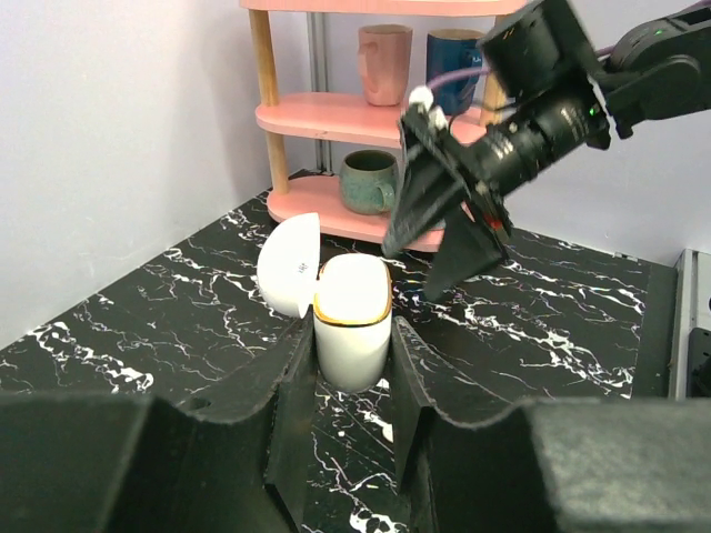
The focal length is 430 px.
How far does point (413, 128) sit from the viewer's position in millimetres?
349

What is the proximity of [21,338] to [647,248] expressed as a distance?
987 mm

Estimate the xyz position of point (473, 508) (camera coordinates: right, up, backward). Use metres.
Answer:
(0.014, -0.028, -0.050)

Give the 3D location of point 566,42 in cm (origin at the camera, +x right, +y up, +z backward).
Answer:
(15.2, 16.6, -31.2)

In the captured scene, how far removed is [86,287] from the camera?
0.64 m

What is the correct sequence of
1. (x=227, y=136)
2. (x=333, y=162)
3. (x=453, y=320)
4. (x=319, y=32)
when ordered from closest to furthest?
1. (x=453, y=320)
2. (x=227, y=136)
3. (x=319, y=32)
4. (x=333, y=162)

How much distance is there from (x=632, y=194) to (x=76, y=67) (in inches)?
33.10

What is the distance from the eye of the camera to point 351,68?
2.837 feet

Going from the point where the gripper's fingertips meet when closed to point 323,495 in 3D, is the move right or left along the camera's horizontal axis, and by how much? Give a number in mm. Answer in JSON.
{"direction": "left", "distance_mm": 30}

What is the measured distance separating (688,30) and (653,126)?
17.35 inches

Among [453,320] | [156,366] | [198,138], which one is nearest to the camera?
[156,366]

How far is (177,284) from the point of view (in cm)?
66.3

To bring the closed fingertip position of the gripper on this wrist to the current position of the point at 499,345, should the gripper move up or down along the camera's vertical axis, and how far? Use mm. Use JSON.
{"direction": "down", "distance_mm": 78}

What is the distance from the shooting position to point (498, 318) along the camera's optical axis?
0.60m

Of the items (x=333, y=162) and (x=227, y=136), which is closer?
(x=227, y=136)

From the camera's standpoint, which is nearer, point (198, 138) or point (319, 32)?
point (198, 138)

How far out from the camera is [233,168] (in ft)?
2.66

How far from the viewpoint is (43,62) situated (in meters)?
0.50

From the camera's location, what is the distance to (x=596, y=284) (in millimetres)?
653

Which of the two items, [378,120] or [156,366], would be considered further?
[378,120]

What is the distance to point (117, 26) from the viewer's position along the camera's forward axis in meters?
0.55

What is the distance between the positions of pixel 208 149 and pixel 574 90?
1.961 feet

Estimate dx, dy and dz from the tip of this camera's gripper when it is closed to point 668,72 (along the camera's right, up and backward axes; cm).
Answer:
(21.2, 15.3, -14.0)

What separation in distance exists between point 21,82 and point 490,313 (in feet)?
2.11

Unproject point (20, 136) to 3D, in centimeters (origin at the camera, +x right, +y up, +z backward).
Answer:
(-39.6, 15.8, -50.4)

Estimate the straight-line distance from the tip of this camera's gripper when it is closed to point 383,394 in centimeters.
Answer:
37.5

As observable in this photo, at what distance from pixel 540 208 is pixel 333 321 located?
78.5 centimetres
